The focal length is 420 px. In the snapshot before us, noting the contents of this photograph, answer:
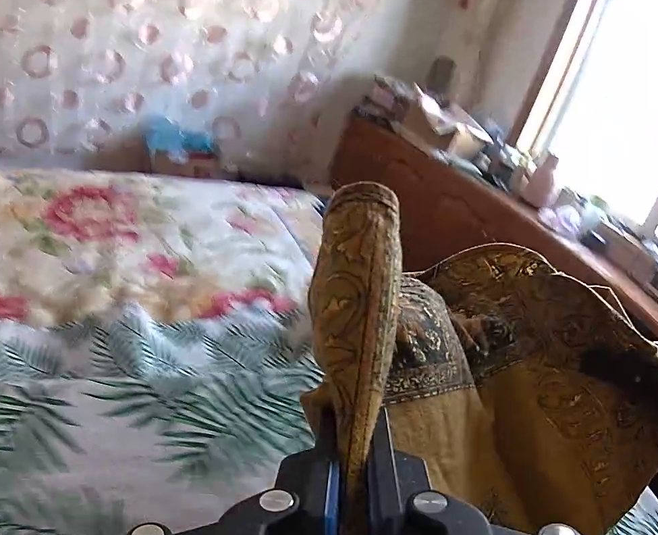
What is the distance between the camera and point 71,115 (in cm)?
147.2

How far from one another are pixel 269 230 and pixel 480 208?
0.817m

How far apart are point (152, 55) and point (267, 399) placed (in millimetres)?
1767

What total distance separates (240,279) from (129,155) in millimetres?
1223

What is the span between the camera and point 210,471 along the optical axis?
0.713 ft

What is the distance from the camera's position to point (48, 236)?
2.577 ft

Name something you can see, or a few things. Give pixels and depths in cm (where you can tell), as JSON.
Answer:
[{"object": "cloth", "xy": [534, 406]}, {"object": "bed", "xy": [108, 406], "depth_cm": 23.0}]

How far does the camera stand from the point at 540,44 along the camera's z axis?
163.6 cm

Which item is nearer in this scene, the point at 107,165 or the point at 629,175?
the point at 629,175

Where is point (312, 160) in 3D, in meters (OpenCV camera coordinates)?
(-0.090, -0.576, 2.195)

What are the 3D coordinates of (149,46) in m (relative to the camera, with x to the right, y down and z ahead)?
(-0.773, -0.966, 1.497)

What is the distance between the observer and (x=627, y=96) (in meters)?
1.406

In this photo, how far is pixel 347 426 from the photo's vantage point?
3.92 inches

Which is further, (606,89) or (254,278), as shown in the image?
(606,89)

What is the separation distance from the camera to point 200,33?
5.145 ft

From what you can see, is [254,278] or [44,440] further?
[254,278]

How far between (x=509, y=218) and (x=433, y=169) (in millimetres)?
422

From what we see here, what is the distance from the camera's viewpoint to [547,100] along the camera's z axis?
1.691 metres
